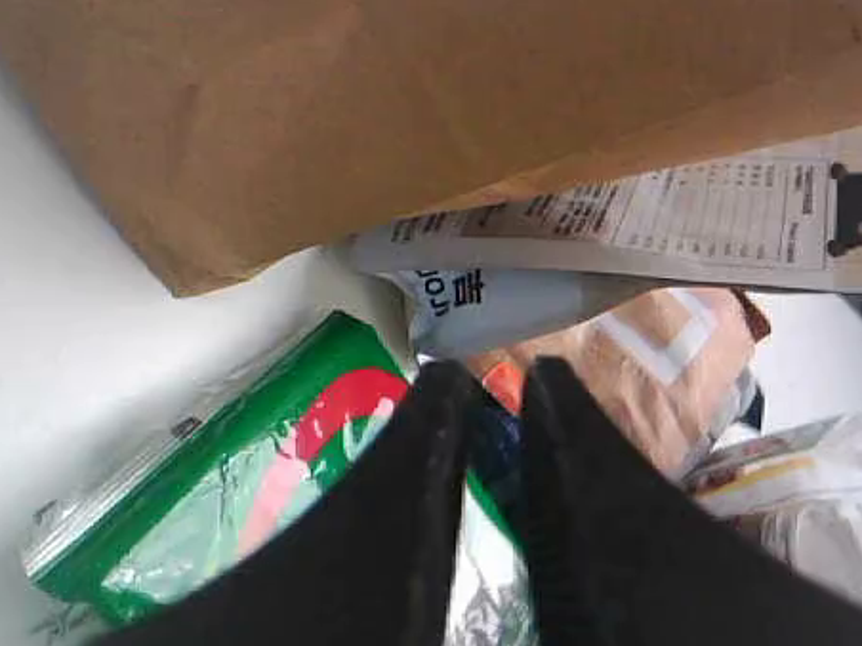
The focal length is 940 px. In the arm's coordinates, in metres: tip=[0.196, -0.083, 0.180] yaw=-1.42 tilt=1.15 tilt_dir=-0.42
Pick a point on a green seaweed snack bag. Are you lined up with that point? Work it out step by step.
Green seaweed snack bag: at (231, 464)
Spot straight below the gripper: left of the picture
Error right in the picture ≈ 0.077 m
Error up in the picture ≈ 0.045 m
Picture right, in the arm's axes = (cos(yaw), sin(yaw)) = (cos(-1.42), sin(-1.42)) = (0.150, -0.989)
Picture up, in the arm's axes = (-sin(yaw), cos(yaw)) = (0.989, 0.150)
Move = error right × picture right + error up × picture up = 0.077 × (0.150, -0.989) + 0.045 × (0.989, 0.150) = (0.056, -0.069) m
Goal = tip + move = (0.196, -0.083) + (0.056, -0.069) = (0.252, -0.152) m
Length of the move = √(0.056² + (-0.069)²) = 0.089 m
Lined up (within 0.02 m)? 0.089 ≥ 0.02, so no
